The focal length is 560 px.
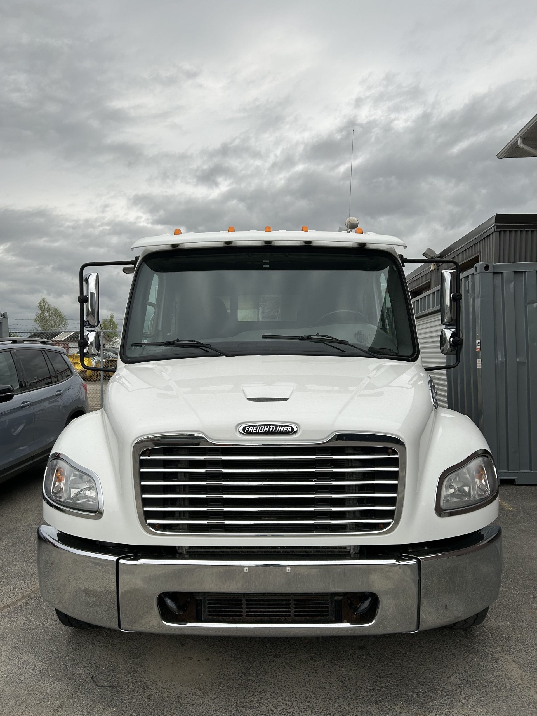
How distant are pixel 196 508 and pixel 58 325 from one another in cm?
7105

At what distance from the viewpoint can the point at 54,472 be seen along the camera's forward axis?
2.76 meters

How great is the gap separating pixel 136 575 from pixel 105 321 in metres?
64.4

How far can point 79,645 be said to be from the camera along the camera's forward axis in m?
3.04

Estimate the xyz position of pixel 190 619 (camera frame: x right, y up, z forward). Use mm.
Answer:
(-345, -1155, 2465)

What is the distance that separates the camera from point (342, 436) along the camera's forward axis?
2449mm

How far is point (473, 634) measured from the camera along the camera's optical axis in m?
3.12

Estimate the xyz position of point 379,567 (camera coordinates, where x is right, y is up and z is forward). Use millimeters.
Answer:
(470, -888, 2373)

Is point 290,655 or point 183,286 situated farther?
point 183,286

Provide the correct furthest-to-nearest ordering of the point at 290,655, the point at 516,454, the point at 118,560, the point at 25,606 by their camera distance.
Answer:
the point at 516,454, the point at 25,606, the point at 290,655, the point at 118,560

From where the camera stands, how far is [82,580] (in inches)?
97.9

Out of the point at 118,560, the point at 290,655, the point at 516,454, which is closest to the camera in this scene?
the point at 118,560

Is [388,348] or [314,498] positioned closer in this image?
[314,498]

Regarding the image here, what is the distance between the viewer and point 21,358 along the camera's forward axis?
652 centimetres

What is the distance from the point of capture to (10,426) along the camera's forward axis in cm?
580

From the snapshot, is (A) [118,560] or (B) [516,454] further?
(B) [516,454]

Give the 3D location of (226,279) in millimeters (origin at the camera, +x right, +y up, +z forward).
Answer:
(-274, 511, 3639)

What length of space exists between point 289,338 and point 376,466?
1200 millimetres

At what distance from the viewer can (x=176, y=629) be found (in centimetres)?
241

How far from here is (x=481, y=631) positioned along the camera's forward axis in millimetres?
3145

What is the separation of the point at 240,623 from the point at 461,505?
1122 millimetres

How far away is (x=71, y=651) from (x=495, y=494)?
2.35 meters

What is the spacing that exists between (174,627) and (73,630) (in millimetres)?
1120
